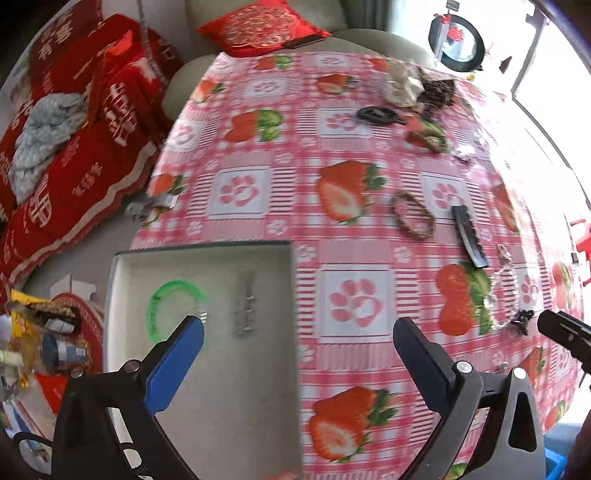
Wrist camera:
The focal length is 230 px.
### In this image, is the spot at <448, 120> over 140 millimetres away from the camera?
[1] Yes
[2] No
1

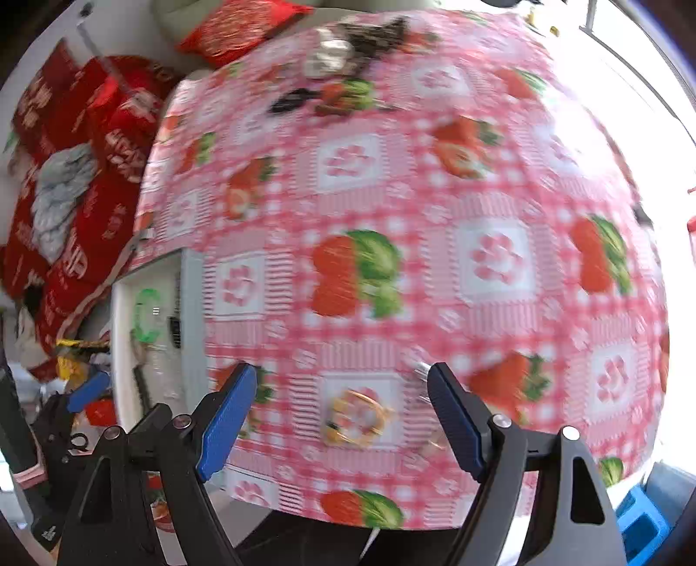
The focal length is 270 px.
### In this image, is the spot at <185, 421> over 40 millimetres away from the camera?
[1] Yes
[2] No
1

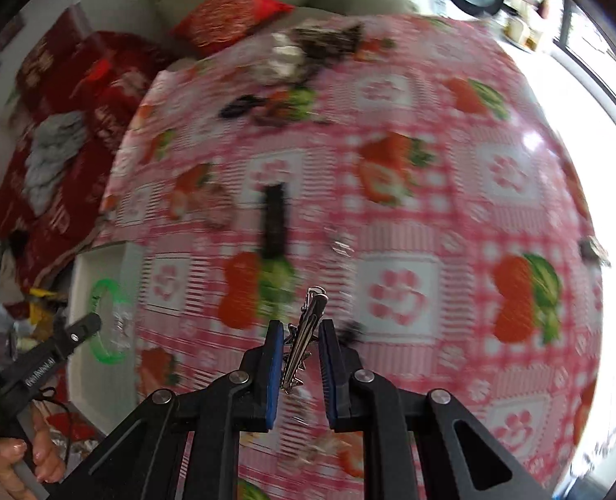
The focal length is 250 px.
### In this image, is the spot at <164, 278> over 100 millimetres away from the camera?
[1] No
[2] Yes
2

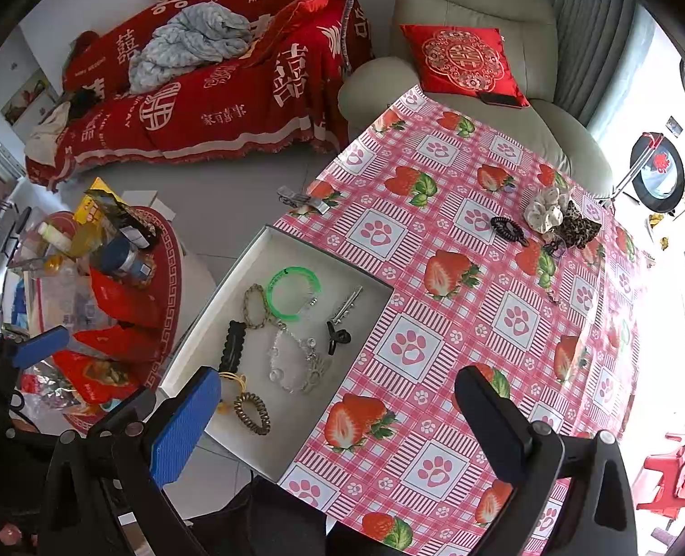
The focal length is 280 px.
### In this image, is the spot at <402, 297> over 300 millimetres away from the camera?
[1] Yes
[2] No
1

